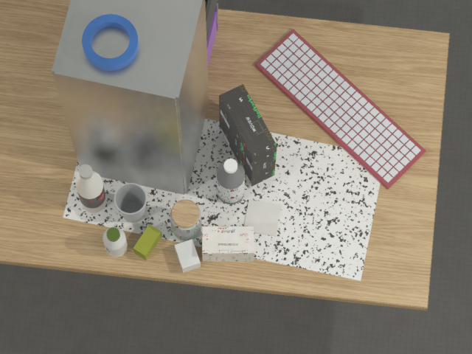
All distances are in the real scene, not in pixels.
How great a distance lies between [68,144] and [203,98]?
1.187 feet

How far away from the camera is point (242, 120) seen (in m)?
3.637

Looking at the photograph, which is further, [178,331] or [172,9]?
[178,331]

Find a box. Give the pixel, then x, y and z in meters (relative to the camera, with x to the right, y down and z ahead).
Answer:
(247,135), at (0.025, -0.092, 3.627)

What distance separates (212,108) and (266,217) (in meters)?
0.296

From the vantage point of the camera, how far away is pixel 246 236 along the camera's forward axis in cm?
371.3

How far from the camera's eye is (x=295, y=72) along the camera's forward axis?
12.775 ft

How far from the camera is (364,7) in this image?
4832mm

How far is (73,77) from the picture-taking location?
3.208 meters

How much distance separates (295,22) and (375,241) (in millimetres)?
571

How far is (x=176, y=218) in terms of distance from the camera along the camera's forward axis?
3.680m

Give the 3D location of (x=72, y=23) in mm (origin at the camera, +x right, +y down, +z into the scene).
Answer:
(-321, -301, 3241)

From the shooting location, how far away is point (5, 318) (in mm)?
4555

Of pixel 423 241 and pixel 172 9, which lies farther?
pixel 423 241

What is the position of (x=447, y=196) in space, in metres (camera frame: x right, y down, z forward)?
(0.598, 0.055, 4.662)

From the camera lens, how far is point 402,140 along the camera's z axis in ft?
12.605

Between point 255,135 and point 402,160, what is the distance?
40.1 centimetres

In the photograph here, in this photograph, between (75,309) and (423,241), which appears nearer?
(423,241)
